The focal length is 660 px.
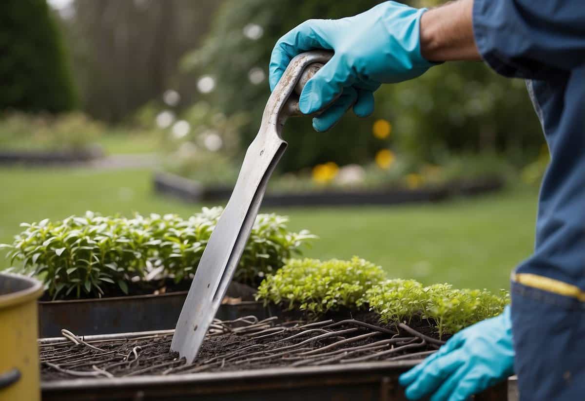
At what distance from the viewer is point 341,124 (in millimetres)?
11117

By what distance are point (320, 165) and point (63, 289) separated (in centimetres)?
905

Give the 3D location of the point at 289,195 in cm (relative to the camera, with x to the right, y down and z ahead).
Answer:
(-4, -7, 891)

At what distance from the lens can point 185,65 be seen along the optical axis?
1155cm

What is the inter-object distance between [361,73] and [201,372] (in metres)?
0.78

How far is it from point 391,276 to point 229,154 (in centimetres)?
625

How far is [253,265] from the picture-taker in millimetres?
2480

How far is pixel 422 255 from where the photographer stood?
20.0 ft

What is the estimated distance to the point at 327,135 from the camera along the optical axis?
11.0m

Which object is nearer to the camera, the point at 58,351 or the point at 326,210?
the point at 58,351

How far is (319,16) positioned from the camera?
33.7ft

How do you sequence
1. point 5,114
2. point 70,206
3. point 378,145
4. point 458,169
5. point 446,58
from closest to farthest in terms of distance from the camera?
point 446,58, point 70,206, point 458,169, point 378,145, point 5,114

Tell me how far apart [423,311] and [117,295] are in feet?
3.75

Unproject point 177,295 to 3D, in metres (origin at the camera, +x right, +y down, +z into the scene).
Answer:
(-0.38, 0.31, 2.17)

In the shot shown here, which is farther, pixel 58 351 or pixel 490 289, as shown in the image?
pixel 490 289

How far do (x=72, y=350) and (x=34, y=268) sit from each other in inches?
24.6

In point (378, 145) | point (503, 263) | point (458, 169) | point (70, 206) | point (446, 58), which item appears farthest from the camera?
point (378, 145)

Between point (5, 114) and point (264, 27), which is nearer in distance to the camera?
point (264, 27)

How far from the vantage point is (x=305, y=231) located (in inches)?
104

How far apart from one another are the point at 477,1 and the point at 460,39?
101 mm

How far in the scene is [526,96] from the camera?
34.0 feet

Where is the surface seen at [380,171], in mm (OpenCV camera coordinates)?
(1317, -435, 9836)

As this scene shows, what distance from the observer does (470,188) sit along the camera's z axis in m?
9.54
